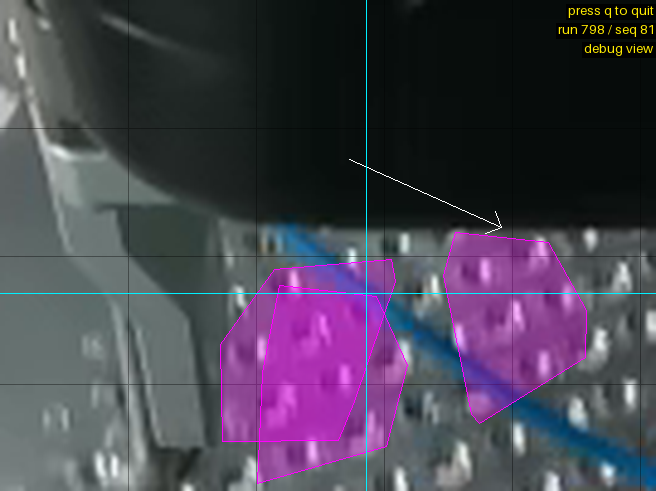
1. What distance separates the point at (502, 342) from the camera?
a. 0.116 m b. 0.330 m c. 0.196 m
b
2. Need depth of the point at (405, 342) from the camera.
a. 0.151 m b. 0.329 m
b
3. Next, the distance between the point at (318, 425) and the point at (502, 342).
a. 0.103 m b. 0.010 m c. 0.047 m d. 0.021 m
c
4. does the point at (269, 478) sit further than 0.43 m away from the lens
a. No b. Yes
a
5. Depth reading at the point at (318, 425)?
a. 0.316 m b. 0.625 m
a
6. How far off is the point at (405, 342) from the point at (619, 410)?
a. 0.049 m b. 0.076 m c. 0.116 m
a
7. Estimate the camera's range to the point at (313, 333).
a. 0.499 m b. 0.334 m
b
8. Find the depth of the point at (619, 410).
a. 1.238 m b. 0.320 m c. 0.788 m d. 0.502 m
b
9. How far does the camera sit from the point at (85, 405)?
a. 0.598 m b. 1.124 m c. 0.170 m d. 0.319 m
d
